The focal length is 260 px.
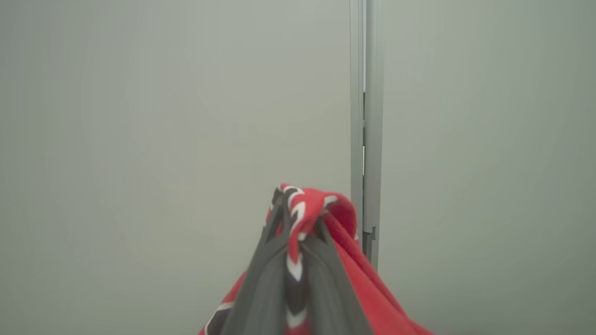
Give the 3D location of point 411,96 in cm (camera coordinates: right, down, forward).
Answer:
(25.7, -16.1, 58.9)

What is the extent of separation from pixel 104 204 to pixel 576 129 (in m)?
1.156

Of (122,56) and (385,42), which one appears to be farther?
(385,42)

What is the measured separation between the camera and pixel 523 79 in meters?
0.623

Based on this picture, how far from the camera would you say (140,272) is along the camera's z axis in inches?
21.26

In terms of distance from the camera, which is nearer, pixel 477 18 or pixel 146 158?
pixel 146 158

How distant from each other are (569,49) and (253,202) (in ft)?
2.874

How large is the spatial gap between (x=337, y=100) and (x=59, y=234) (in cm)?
61.9

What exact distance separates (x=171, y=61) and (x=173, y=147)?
0.162m

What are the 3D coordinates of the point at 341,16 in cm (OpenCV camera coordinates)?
(8.8, -31.0, 53.1)

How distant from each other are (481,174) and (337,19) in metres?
0.509

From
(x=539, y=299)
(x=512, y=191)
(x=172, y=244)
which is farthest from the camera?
(x=539, y=299)

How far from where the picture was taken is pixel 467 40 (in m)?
0.586

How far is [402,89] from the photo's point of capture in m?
0.583

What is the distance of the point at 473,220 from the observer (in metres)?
0.665

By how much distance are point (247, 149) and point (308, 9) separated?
30.5cm

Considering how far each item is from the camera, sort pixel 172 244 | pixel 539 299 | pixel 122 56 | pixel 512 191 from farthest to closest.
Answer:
pixel 539 299 → pixel 512 191 → pixel 172 244 → pixel 122 56

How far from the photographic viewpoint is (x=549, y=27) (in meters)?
0.609

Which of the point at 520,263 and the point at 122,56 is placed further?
the point at 520,263

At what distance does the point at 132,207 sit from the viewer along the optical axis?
51.7cm

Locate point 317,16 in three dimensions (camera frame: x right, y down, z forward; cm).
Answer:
(3.8, -30.4, 52.3)

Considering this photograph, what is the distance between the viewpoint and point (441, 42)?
57.8 centimetres

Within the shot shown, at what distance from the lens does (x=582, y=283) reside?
76.7 centimetres
